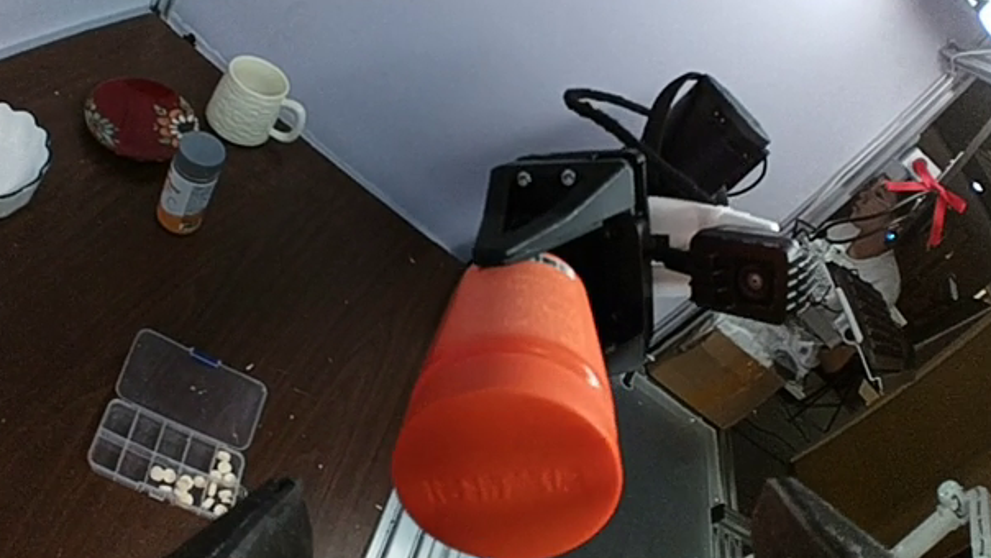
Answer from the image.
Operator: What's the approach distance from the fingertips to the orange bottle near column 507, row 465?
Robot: Around 1.5 centimeters to go.
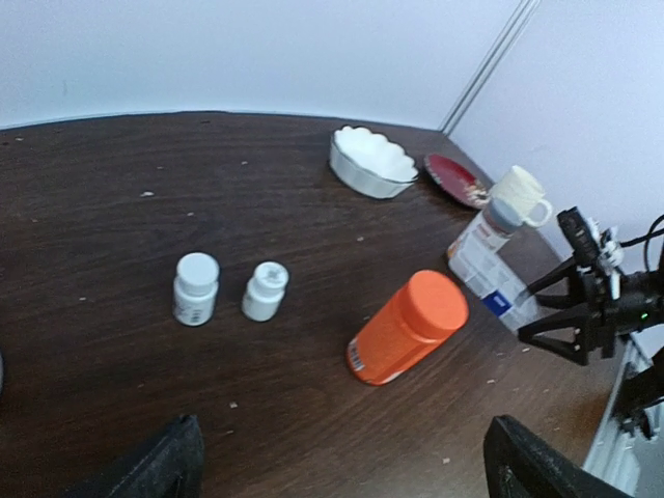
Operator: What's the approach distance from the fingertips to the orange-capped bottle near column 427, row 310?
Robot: Around 13.5 centimeters to go.
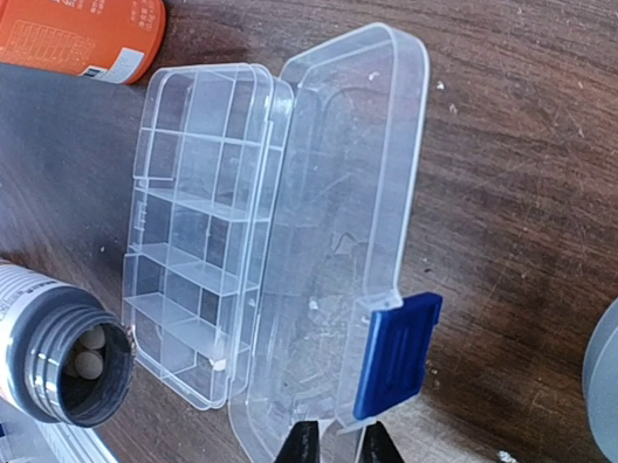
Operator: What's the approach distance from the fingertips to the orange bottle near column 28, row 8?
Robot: Around 7.3 centimeters to go.
